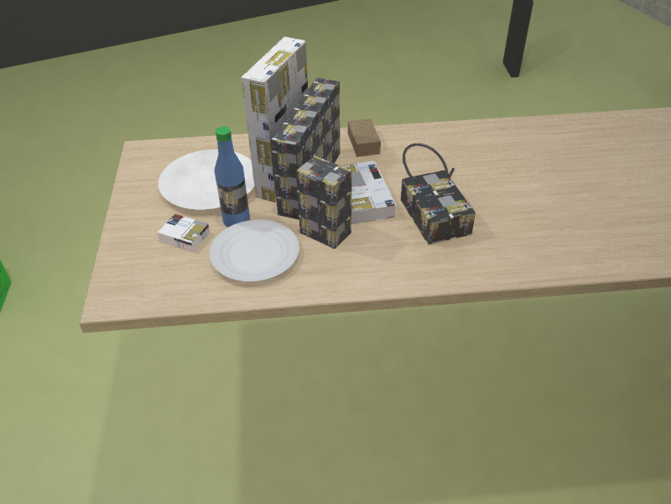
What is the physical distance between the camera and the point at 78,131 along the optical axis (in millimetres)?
3105

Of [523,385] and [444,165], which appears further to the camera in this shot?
[523,385]

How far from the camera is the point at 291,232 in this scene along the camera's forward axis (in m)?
1.399

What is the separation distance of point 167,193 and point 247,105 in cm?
30.4

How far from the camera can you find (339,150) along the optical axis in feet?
5.308

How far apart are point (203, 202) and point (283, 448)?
80.0cm

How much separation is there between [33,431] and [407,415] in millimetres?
1106

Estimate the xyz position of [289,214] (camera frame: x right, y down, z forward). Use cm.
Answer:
(-10.0, -8.2, 145.0)

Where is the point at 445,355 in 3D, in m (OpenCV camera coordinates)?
(0.355, 0.334, 2.126)

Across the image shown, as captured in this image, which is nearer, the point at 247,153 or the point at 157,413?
the point at 247,153

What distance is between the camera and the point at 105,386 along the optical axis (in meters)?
2.056

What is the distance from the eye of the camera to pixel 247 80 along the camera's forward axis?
1300 mm

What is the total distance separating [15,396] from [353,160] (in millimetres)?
1299

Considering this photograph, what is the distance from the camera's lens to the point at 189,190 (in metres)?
1.528

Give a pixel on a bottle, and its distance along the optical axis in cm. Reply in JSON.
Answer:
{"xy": [230, 181], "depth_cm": 134.5}

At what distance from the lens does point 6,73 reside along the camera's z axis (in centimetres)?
352.1

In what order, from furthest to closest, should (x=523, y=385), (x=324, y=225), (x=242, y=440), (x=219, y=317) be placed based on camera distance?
1. (x=523, y=385)
2. (x=242, y=440)
3. (x=324, y=225)
4. (x=219, y=317)

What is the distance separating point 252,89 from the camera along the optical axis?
131.0 centimetres
